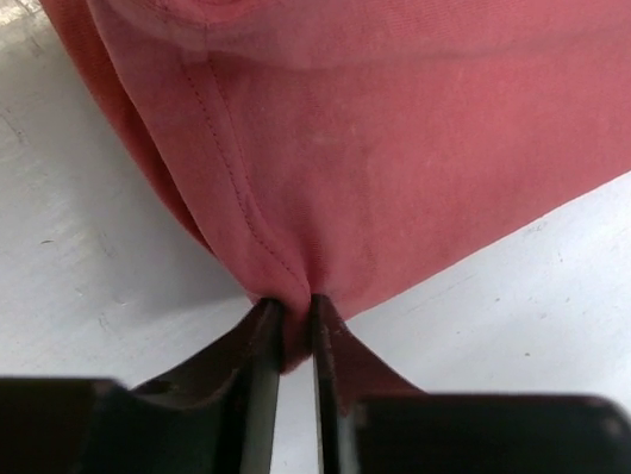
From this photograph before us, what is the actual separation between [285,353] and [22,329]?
0.077m

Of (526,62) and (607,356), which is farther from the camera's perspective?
(607,356)

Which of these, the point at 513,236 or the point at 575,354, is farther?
the point at 575,354

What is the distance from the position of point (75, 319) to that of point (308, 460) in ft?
0.413

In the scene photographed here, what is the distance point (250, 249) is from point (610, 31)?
137 millimetres

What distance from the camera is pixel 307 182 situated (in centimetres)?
13.8

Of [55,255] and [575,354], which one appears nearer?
[55,255]

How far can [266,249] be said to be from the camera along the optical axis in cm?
13.7

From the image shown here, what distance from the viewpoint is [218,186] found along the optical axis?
0.414 ft

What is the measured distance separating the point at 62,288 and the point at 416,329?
13.2cm

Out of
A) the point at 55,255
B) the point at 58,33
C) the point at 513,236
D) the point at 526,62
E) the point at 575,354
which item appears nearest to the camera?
the point at 58,33

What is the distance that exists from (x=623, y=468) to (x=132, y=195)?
0.399ft

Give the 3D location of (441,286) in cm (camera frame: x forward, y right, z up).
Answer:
(18.6, 5.0, -2.0)

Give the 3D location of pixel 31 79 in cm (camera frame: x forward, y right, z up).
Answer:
(10.6, -6.5, 3.6)

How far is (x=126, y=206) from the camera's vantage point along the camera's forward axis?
0.127 meters

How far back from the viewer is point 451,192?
15.7 centimetres

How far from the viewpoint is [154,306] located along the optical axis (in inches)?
5.68

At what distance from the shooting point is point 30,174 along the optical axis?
115 mm

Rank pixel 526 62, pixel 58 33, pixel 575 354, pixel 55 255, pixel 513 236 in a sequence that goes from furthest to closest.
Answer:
1. pixel 575 354
2. pixel 513 236
3. pixel 526 62
4. pixel 55 255
5. pixel 58 33

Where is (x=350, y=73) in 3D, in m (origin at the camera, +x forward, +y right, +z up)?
(0.129, 0.010, 0.045)

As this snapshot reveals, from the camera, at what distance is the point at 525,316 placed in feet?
0.712

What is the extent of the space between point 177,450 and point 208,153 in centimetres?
8.7

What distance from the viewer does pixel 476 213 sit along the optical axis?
0.165m
